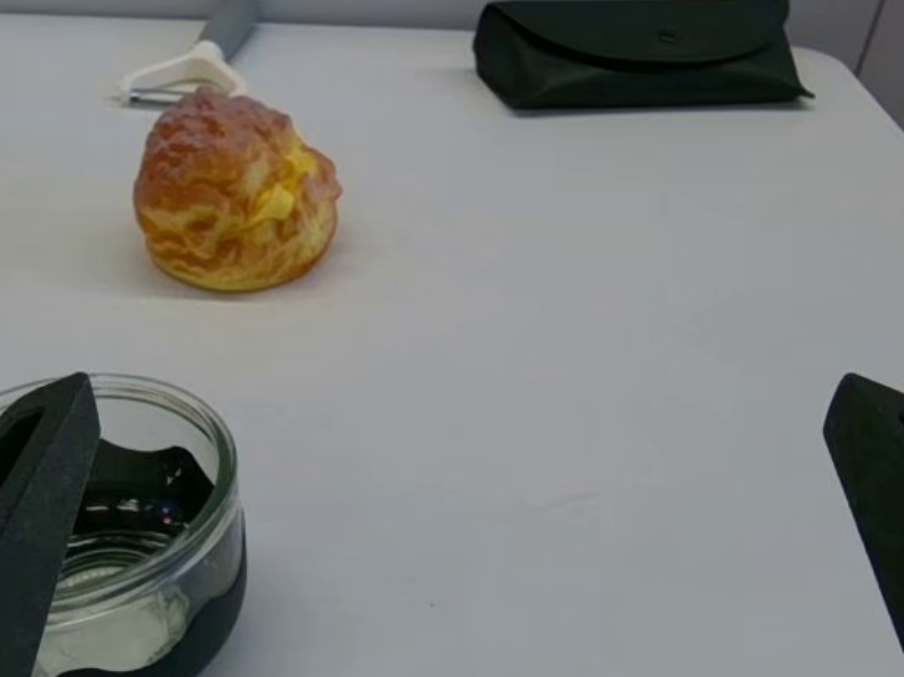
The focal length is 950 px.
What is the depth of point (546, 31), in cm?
52.3
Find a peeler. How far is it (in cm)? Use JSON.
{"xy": [196, 69], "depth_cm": 51.3}
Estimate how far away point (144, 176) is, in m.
0.375
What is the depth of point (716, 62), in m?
0.512
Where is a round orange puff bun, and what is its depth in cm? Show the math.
Location: (234, 187)
Edge pixels: (140, 170), (336, 222)
Apparent size = √((336 − 140)² + (222 − 170)²) = 203 px
Real size ≈ 8.0 cm
Distance = focal length × real size / apparent size = 950 × 8.0 / 203 = 37.4 cm
